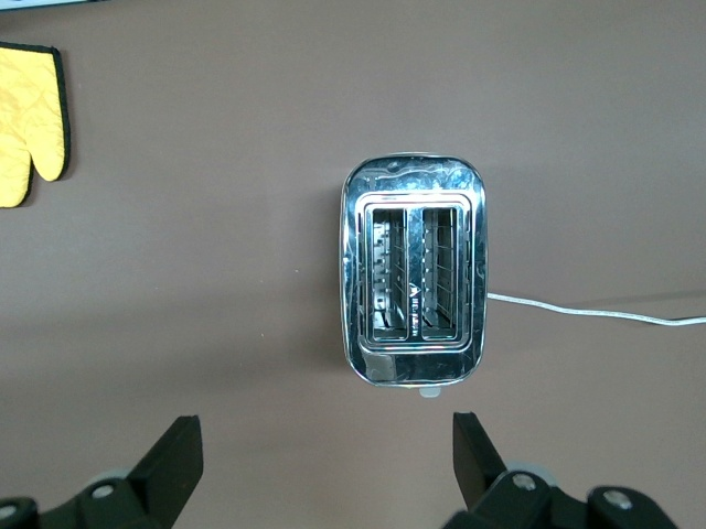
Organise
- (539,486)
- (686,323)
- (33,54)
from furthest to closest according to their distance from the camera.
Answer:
1. (686,323)
2. (33,54)
3. (539,486)

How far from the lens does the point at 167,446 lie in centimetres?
12.4

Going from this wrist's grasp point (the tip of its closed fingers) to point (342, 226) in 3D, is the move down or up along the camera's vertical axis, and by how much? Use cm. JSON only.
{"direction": "up", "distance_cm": 10.1}

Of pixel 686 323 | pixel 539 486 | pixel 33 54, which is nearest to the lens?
pixel 539 486

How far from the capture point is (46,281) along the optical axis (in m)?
0.627

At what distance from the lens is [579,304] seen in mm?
633

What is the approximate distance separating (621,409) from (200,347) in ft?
2.125

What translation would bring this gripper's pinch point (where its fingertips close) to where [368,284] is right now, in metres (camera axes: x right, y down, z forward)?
(0.025, -0.040, 0.289)

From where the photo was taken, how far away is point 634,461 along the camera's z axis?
0.656 m

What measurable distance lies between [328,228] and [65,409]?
48.7 centimetres

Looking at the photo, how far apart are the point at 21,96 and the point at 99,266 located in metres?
0.256

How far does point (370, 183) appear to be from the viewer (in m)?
0.436

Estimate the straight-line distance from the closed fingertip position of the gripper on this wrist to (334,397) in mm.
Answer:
501

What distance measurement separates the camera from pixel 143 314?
0.632m

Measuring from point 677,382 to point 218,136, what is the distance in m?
0.779

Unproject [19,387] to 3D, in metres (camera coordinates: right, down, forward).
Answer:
(-0.509, 0.184, 0.641)

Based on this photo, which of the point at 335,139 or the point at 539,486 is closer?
the point at 539,486

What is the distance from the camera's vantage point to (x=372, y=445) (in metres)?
0.652

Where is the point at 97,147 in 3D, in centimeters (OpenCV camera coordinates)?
(-37.2, -17.2, 61.1)

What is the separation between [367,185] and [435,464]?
0.460 meters

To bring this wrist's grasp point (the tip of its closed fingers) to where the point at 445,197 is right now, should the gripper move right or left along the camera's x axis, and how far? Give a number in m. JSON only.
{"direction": "right", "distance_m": 0.102}

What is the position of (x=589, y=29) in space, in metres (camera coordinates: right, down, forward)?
(0.332, -0.336, 0.599)

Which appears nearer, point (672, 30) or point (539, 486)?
point (539, 486)

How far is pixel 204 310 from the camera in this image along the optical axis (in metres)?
0.632

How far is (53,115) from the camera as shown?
0.594 metres

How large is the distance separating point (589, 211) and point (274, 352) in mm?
510
